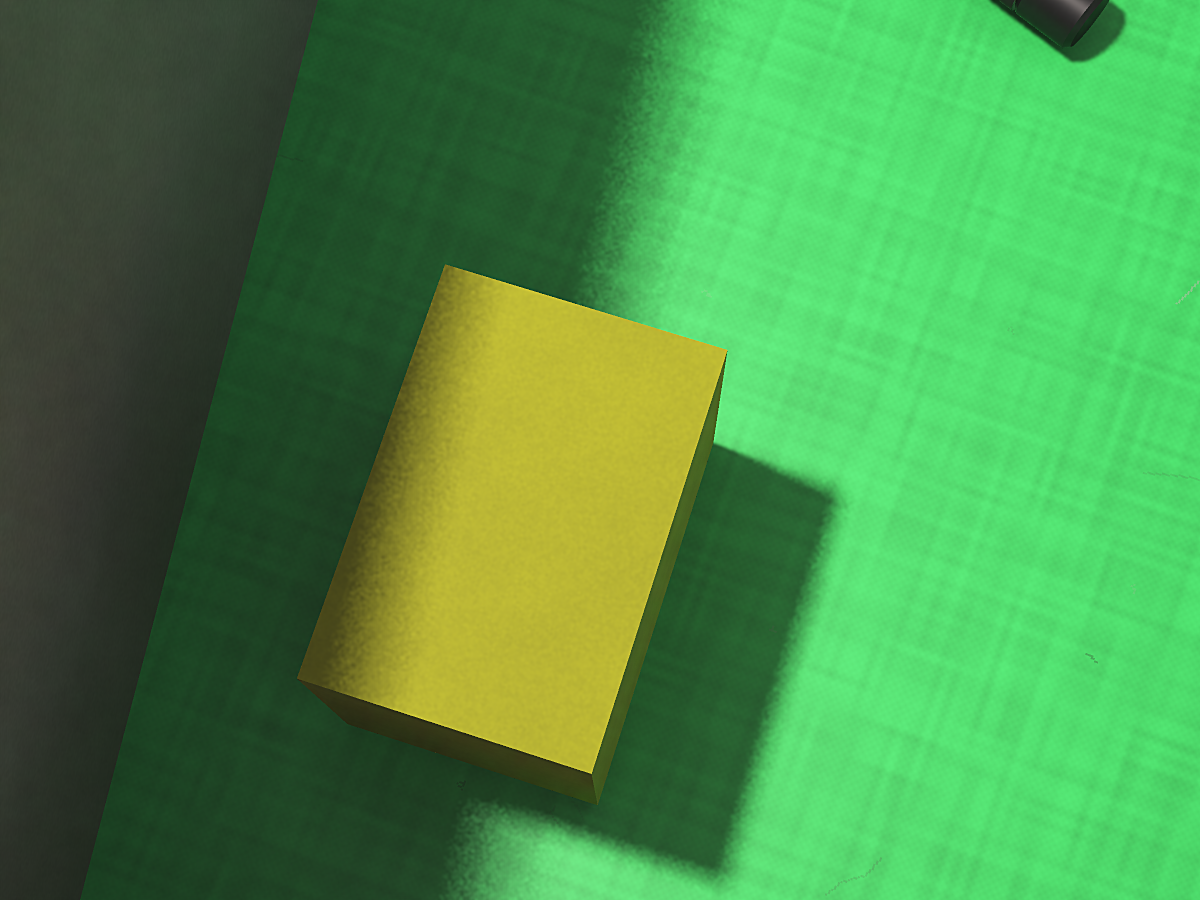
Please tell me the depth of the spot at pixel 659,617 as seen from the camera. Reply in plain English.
The spot at pixel 659,617 sits about 34.1 centimetres away.
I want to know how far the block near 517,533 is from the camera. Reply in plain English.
29.1 centimetres.
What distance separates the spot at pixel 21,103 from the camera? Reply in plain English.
Looks like 23.9 centimetres.
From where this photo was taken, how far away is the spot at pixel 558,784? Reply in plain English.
About 31.8 centimetres.
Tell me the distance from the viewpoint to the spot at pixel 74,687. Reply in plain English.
Its depth is about 30.5 centimetres.
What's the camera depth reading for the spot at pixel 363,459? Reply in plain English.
About 34.8 centimetres.
